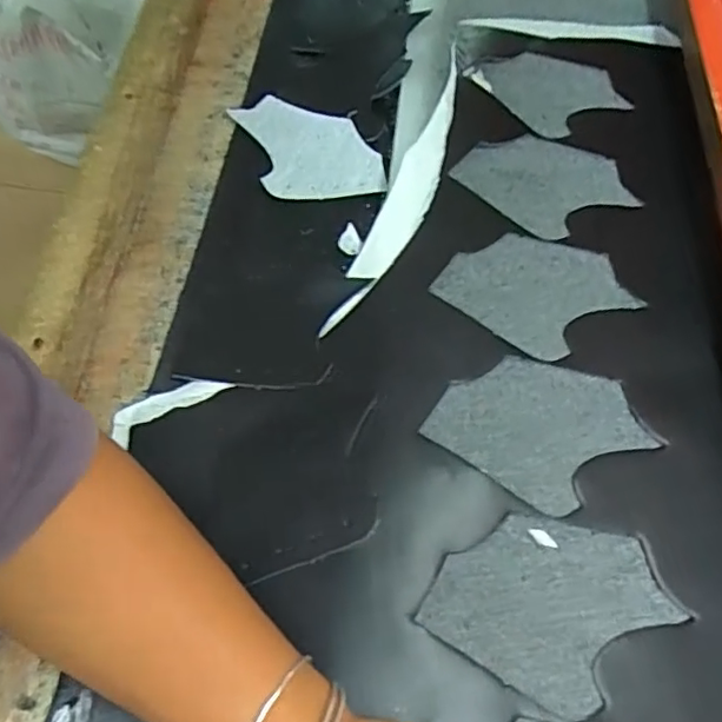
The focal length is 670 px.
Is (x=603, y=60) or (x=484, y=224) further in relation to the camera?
(x=603, y=60)

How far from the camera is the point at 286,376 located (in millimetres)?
454

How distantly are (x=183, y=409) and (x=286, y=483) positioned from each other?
0.09 meters

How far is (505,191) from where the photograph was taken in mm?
533

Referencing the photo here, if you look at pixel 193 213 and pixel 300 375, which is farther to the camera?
pixel 193 213

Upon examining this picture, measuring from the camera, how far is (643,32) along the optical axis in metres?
0.62

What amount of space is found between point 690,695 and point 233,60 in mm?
577

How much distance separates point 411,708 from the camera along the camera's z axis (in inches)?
13.96

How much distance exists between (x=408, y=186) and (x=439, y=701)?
1.163 ft

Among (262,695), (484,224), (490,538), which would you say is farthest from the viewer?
(484,224)

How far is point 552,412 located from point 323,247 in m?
0.22

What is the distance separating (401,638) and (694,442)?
0.23 m

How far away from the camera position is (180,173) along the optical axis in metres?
0.53

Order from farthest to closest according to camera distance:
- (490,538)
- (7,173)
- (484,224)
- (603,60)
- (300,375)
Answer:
(7,173), (603,60), (484,224), (300,375), (490,538)

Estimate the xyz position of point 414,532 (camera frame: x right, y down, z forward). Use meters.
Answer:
(0.032, 0.102, 0.399)

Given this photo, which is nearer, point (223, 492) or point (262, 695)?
point (262, 695)

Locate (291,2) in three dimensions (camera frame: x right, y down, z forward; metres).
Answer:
(-0.062, -0.318, 0.589)

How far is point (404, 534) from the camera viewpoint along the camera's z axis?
1.307ft

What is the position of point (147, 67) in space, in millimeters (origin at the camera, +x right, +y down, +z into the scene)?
(-165, -227, 516)

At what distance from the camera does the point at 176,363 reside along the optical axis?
45.6cm

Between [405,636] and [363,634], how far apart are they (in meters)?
0.02

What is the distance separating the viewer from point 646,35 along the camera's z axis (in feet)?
2.05

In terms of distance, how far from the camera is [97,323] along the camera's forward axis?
0.46 meters
